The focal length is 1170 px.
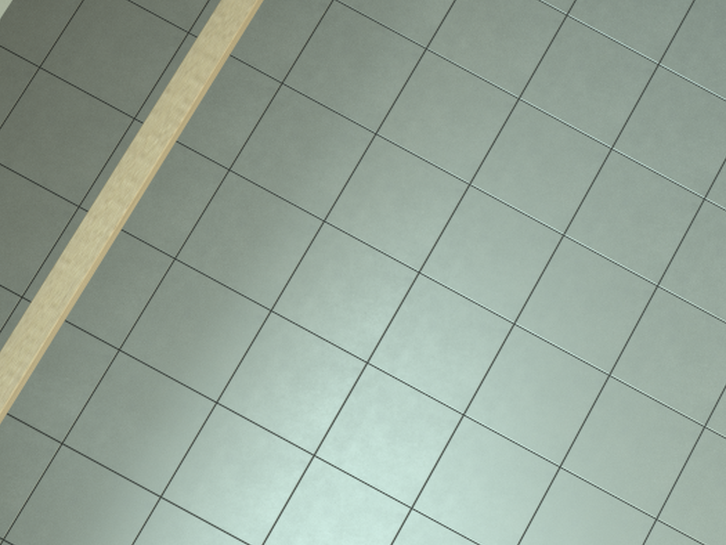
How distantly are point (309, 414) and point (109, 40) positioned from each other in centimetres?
130

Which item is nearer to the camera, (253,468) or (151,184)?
(253,468)

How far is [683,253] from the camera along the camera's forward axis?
3729mm

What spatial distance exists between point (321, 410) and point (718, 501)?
1200 millimetres

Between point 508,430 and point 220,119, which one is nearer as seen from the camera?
point 508,430

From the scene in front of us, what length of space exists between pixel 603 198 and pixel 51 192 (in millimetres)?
1648

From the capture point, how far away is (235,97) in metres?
3.92

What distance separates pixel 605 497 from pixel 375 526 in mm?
681

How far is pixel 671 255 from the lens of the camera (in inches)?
147

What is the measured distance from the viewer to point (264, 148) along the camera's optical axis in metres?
3.85

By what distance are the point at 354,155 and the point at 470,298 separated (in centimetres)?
56

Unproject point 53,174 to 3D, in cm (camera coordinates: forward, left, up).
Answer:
(380, 91, 26)

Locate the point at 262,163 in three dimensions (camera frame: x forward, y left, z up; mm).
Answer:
(3829, 299, 299)

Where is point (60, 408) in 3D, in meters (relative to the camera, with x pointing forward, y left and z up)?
(3.49, 0.87, -0.39)

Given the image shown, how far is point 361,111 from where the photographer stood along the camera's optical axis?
12.8 feet

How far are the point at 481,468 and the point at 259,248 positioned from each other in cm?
93

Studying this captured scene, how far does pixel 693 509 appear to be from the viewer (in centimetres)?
339

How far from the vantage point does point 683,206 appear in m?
3.79

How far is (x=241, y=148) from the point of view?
3849 millimetres

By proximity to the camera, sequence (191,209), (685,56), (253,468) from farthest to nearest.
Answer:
1. (685,56)
2. (191,209)
3. (253,468)

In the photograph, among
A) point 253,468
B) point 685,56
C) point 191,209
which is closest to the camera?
point 253,468

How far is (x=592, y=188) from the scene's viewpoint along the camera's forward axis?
3.82 m

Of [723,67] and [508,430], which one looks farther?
[723,67]
